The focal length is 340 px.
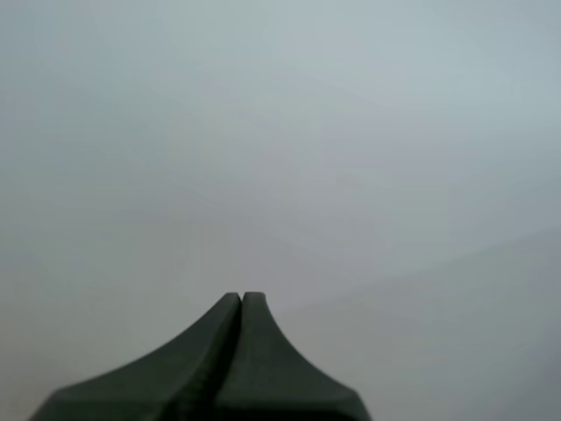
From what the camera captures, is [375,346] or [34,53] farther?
[375,346]

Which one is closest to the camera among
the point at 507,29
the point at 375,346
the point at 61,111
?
the point at 507,29

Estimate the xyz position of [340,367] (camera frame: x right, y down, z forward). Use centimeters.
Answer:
(6.4, 17.2, 37.7)

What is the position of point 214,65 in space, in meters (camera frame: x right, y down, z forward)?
(-0.059, -0.128, 0.291)

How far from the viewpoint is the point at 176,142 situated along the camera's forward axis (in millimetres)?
312

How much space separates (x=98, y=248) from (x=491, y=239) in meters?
0.393

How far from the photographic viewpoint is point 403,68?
286 mm

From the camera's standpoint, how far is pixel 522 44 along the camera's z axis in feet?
0.908

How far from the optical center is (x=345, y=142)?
30.6cm

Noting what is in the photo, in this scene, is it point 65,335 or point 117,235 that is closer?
point 117,235

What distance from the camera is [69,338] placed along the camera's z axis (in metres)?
0.379

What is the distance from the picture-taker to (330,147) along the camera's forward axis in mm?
308

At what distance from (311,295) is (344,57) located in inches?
8.95

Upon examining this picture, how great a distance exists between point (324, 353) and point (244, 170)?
217 mm

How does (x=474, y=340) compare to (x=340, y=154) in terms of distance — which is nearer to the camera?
(x=340, y=154)

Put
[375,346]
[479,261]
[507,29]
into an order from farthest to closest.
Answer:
[375,346], [479,261], [507,29]

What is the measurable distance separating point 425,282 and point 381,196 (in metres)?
0.105

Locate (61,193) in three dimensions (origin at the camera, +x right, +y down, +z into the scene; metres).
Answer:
(-0.216, -0.020, 0.330)

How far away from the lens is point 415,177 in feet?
1.029

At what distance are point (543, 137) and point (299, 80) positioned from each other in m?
0.223

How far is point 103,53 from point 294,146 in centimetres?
18.5

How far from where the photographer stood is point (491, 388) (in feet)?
1.247

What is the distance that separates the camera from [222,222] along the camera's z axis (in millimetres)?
332
